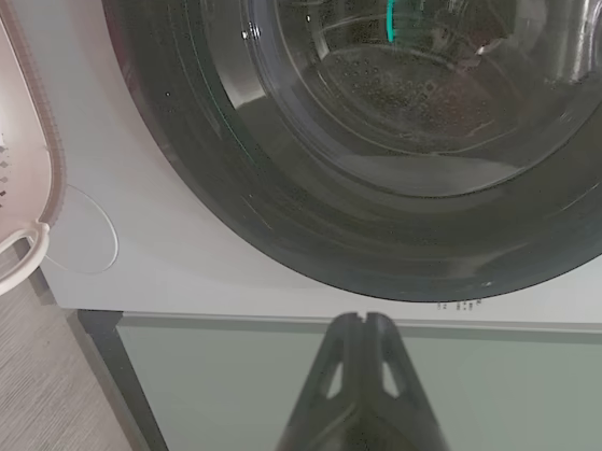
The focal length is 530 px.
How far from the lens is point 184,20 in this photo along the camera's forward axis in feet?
1.505

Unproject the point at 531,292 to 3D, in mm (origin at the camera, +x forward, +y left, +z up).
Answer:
(528, -243, -68)

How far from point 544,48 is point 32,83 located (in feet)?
1.450

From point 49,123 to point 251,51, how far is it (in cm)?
19.4

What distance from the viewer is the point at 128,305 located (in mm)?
674

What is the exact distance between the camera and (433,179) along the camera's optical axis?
0.515 metres

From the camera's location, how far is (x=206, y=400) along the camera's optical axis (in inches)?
29.41

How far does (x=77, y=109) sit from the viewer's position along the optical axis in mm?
560

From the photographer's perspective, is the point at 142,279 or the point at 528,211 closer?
the point at 528,211

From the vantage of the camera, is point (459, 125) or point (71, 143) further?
point (71, 143)

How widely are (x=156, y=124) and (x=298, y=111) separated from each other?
12.8 cm

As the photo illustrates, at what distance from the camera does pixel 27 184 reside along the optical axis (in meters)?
0.530

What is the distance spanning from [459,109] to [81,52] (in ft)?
1.142

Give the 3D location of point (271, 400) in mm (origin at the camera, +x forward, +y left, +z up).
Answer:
(717, 41, -241)

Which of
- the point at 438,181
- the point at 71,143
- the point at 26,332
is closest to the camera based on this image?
the point at 438,181

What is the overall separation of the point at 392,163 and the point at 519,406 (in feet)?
1.179

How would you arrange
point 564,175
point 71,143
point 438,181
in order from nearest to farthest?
point 564,175, point 438,181, point 71,143

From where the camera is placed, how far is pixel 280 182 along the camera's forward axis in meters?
0.502

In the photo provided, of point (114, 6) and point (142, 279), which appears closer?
point (114, 6)

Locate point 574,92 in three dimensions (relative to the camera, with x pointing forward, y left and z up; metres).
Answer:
(0.442, -0.234, 0.116)

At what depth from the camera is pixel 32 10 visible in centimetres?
52.4

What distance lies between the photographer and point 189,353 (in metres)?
0.708

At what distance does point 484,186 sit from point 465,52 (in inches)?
4.72
